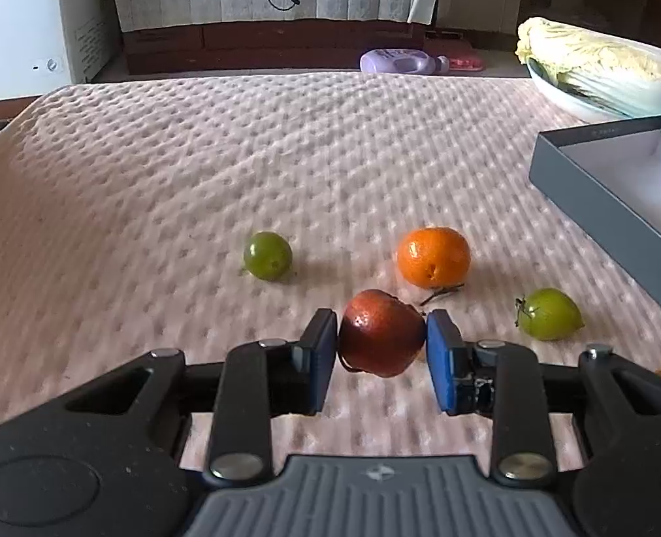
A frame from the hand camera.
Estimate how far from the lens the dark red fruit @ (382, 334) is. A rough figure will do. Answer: Around 6 in.
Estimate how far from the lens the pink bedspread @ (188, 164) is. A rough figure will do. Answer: Around 15 in.
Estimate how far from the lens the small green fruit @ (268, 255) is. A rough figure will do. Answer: Around 11 in.
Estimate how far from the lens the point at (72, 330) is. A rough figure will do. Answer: Around 10 in.
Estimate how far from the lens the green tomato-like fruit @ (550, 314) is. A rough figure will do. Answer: Around 9 in.
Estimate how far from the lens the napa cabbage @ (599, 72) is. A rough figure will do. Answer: Around 17 in.
